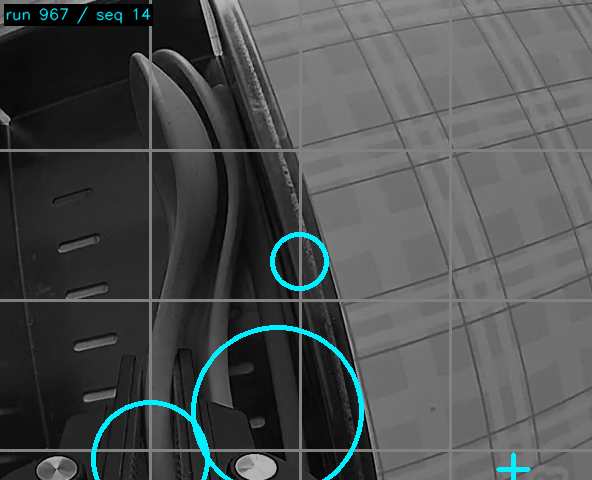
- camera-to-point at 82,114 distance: 16 cm
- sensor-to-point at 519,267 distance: 15 cm
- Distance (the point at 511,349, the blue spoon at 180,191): 11 cm
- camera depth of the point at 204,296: 12 cm
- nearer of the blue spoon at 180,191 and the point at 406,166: the blue spoon at 180,191
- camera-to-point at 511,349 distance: 14 cm
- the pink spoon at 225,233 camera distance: 12 cm
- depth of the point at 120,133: 15 cm
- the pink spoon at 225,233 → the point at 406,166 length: 7 cm
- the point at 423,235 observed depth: 15 cm
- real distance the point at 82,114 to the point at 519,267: 15 cm
